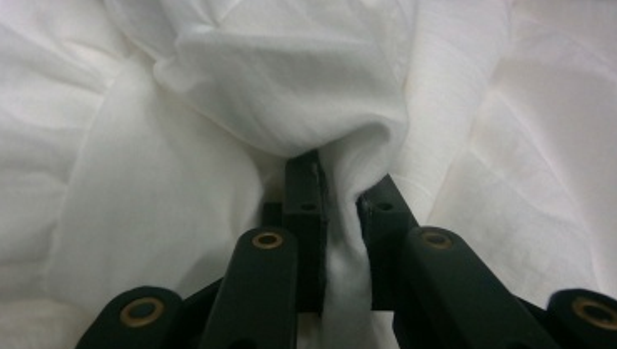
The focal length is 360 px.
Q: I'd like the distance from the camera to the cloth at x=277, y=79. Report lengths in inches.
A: 3.9 inches
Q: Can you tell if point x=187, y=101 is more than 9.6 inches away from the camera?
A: No
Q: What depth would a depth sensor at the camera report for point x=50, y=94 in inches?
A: 4.3 inches
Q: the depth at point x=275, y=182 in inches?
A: 4.2 inches
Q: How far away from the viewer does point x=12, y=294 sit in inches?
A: 3.5 inches
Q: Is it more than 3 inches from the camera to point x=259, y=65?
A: Yes
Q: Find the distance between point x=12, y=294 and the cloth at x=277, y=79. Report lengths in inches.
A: 3.4 inches
